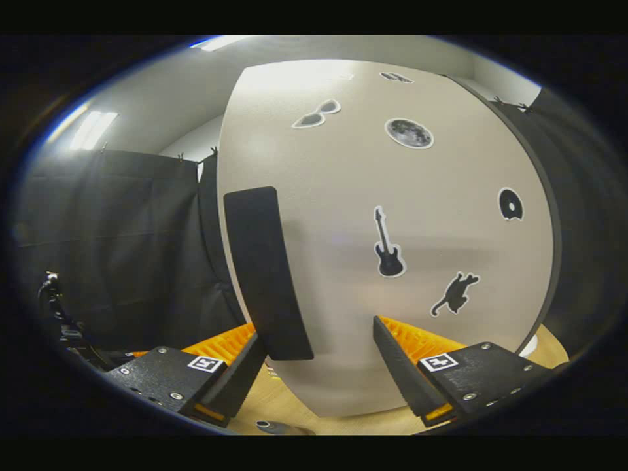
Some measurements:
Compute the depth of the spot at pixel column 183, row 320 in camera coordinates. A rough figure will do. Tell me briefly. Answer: 1079 millimetres.
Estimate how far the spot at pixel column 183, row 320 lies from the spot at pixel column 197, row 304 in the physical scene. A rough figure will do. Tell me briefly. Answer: Roughly 229 millimetres.
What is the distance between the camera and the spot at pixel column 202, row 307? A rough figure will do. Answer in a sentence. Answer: The camera is 1071 millimetres from the spot at pixel column 202, row 307.
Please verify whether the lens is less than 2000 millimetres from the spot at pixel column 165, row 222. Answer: Yes.
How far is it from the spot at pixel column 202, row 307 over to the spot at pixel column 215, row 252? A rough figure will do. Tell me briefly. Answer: About 434 millimetres, straight-line.
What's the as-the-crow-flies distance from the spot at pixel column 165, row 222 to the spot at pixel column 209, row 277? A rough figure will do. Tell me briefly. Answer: Around 464 millimetres.
